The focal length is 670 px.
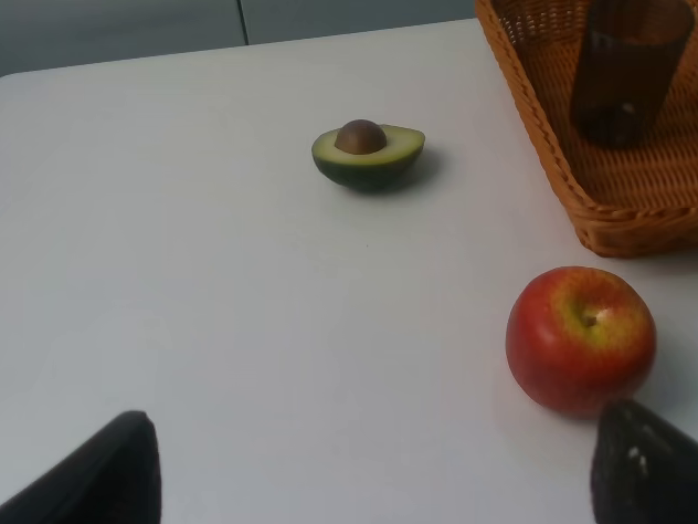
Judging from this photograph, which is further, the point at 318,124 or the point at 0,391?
the point at 318,124

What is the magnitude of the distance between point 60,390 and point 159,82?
12.40 inches

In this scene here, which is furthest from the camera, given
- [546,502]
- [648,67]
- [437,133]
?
[437,133]

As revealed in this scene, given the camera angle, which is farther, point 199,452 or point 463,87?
point 463,87

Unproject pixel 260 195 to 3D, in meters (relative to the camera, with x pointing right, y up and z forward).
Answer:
(-0.070, 0.052, 0.526)

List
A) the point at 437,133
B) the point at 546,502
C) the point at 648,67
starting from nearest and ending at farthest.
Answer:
the point at 546,502 → the point at 648,67 → the point at 437,133

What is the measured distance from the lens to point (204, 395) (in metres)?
0.419

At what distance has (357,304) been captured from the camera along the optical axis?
458 millimetres

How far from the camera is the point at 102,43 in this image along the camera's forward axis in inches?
27.54

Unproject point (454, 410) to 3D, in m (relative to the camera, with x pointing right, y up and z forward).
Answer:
(0.064, -0.090, 0.406)

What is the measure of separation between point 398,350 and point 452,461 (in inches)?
3.12

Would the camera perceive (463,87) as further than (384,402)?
Yes

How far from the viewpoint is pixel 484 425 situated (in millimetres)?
400

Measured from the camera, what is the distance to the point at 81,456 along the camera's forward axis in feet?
0.335

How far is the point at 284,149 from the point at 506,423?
0.946 feet

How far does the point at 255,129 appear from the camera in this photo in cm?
57.6

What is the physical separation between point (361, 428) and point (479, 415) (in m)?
0.072

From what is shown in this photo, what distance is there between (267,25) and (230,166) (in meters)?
0.230

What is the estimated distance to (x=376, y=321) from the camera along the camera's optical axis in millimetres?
449

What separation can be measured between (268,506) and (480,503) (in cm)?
11.7

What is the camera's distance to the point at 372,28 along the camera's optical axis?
71.9 centimetres

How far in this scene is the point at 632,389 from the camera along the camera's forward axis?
0.362m

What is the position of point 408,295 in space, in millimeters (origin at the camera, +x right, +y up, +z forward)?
(41, -23, 461)
